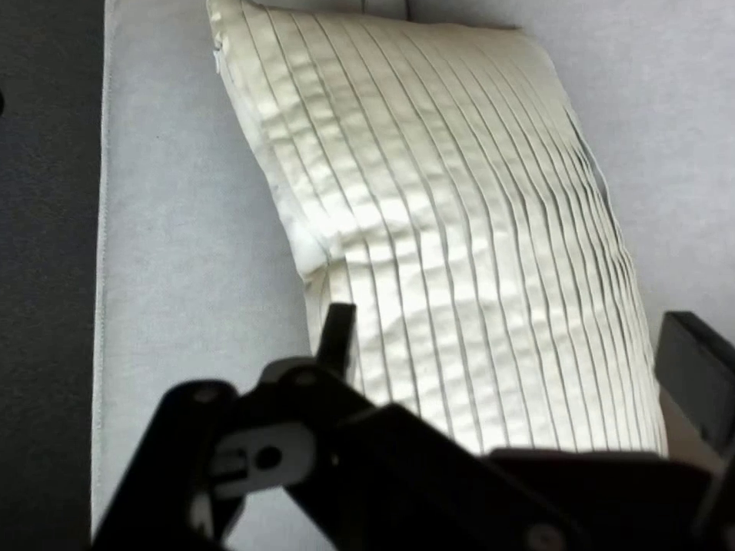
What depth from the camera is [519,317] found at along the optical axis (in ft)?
0.916

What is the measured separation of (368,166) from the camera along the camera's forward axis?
0.873ft

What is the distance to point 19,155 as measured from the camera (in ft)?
3.405

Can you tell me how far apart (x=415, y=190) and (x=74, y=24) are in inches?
40.94

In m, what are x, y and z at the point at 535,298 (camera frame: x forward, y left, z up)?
(0.285, -0.086, -0.012)

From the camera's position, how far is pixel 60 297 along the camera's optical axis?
0.995 metres

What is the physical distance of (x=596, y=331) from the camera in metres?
0.300

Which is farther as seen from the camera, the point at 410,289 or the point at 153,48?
the point at 153,48

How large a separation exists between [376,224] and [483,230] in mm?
55

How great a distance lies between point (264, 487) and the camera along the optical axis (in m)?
0.119

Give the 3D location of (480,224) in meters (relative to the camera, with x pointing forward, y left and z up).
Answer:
(0.275, -0.056, 0.025)

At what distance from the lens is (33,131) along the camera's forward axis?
103.7cm

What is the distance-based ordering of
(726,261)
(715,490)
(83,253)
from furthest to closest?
1. (83,253)
2. (726,261)
3. (715,490)

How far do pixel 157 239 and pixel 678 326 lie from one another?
0.395 meters

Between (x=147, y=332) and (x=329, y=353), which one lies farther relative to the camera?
(x=147, y=332)

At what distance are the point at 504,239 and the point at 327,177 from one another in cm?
9.3

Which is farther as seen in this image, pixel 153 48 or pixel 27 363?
pixel 27 363

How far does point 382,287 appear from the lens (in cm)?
25.7

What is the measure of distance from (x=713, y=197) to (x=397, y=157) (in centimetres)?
31.5

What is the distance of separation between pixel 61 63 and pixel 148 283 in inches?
31.63

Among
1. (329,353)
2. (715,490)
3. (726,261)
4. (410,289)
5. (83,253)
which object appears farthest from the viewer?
(83,253)

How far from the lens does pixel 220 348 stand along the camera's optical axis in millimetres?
436

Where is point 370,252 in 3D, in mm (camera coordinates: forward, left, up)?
(259, -1, 11)
